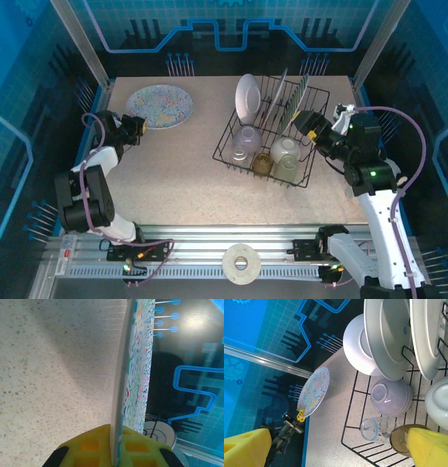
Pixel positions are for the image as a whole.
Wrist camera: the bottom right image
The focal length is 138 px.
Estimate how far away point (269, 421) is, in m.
0.803
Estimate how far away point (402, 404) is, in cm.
33.8
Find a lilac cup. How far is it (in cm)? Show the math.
Location: (390, 397)
Opposite edges: (370, 395), (412, 399)
Size in the image = √((412 − 370)² + (399 − 395)²) = 42 px
True size ≈ 10.5 cm
Depth = focal length × true size ÷ size in the image = 138 × 10.5 ÷ 42 = 34.5 cm
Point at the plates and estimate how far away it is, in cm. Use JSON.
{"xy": [388, 330], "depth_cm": 28.8}
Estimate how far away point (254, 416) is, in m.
0.770
